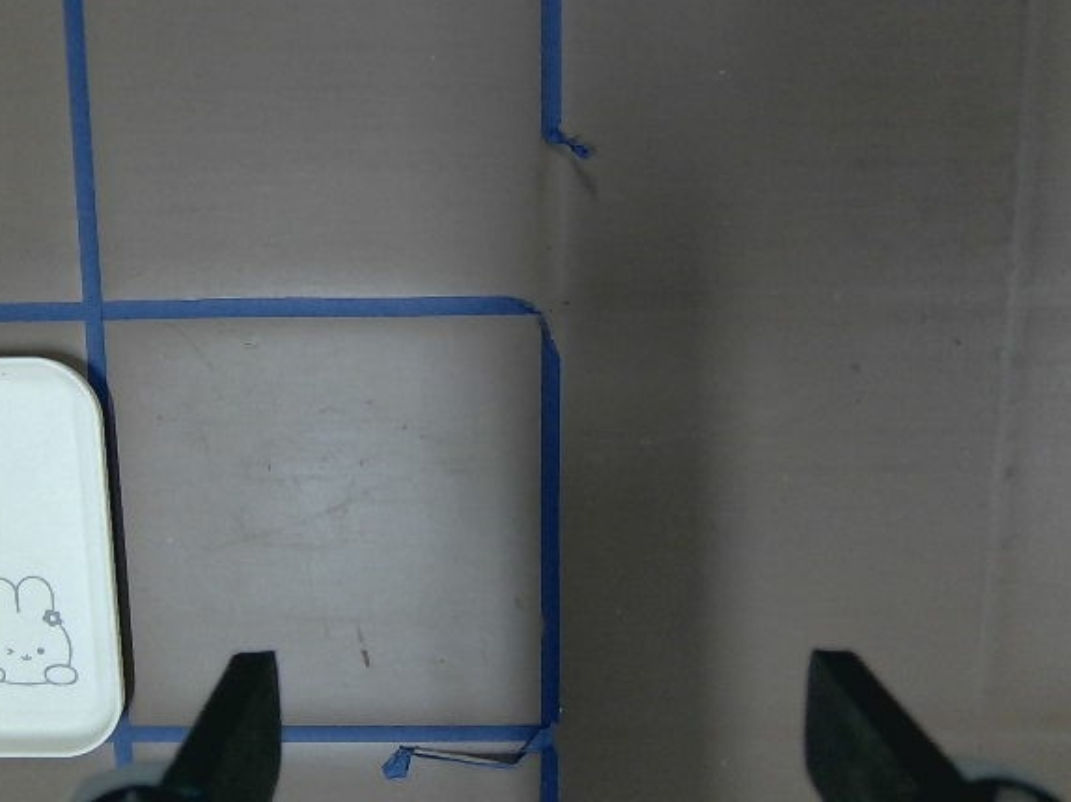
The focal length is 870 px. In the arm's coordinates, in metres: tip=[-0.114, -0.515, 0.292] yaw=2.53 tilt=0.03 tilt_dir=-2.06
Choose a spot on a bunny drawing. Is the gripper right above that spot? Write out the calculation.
Bunny drawing: at (25, 648)
Going straight down, the gripper lands at: (514, 418)
Offset right in the picture ≈ -0.273 m
Offset up in the picture ≈ -0.124 m
Picture right, in the arm's axes = (cos(yaw), sin(yaw)) = (cos(2.53), sin(2.53)) = (-0.819, 0.574)
Picture up, in the arm's axes = (-sin(yaw), cos(yaw)) = (-0.574, -0.819)
Move = offset right × picture right + offset up × picture up = -0.273 × (-0.819, 0.574) + (-0.124) × (-0.574, -0.819) = (0.295, -0.055) m
Goal = tip + move = (-0.114, -0.515) + (0.295, -0.055) = (0.181, -0.570) m
Length of the move = √(0.295² + (-0.055)²) = 0.300 m
Lined up (within 0.02 m)? 0.300 ≥ 0.02, so no
